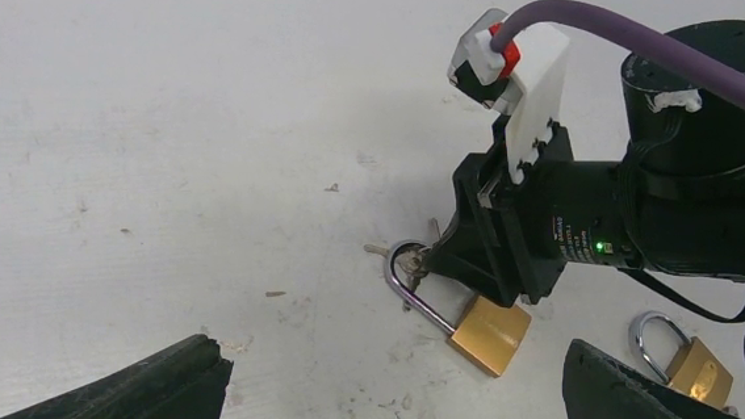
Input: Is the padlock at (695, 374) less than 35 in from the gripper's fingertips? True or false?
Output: True
